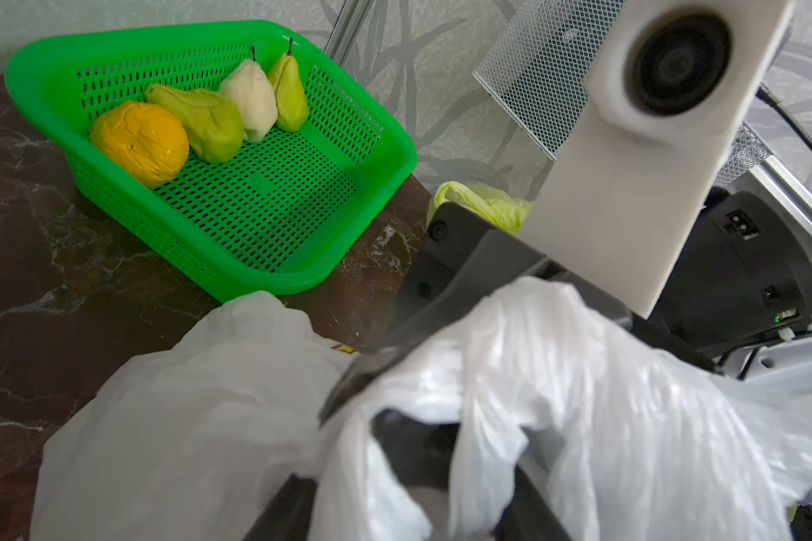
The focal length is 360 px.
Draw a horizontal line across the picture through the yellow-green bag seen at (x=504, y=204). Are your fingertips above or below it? below
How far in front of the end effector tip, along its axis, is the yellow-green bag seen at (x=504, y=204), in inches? approx. 15.3in
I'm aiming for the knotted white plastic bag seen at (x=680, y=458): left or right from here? right
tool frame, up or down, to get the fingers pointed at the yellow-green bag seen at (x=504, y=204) down
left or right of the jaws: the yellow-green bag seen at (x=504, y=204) right
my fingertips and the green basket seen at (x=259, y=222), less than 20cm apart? no
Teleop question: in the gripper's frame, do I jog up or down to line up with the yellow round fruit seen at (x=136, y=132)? up
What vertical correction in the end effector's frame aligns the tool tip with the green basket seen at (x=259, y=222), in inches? down by 2.0in
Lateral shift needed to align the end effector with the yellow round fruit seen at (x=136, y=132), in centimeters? left by 23.5cm
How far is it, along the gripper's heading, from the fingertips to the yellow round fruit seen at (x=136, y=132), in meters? approx. 0.272m
